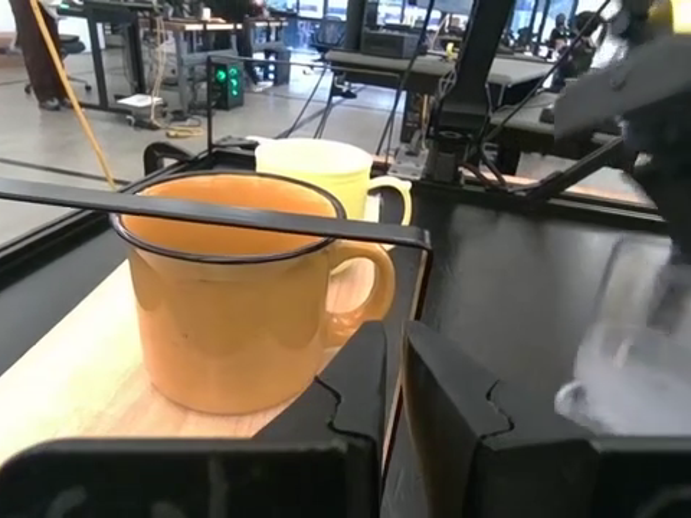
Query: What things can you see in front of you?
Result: I can see two mugs, a wooden board, a black table, a thin black strip, a clear blurry object, and desks in the background.
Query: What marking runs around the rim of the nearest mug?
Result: A dark band
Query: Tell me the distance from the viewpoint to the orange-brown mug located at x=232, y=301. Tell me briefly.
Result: Close to 8.0 in.
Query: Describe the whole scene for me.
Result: Two mugs sit on a light wooden board on a black surface, with my dark gripper fingers in the foreground. A blurry, clear object and part of a dark mechanism are on the right. Behind them is a bright room with desks, cables and large windows.
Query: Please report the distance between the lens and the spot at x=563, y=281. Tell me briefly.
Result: Maybe 19.8 in.
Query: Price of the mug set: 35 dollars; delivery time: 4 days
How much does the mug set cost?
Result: The mug set costs 35 dollars.
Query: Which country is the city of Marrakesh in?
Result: Morocco
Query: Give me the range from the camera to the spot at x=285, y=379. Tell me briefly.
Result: Somewhere near 9.7 in.
